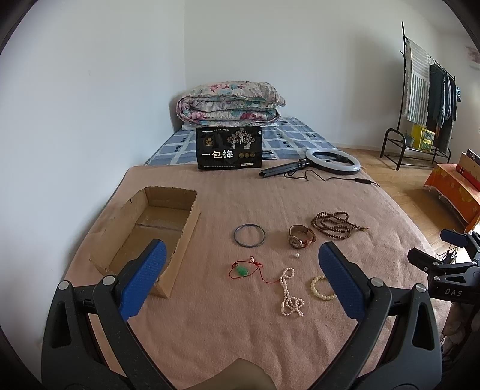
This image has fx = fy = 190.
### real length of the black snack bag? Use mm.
About 233 millimetres.

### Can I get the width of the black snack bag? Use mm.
About 150 millimetres.

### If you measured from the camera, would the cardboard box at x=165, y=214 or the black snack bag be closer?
The cardboard box.

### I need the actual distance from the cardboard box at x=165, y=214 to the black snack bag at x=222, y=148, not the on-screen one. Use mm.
About 311 millimetres.

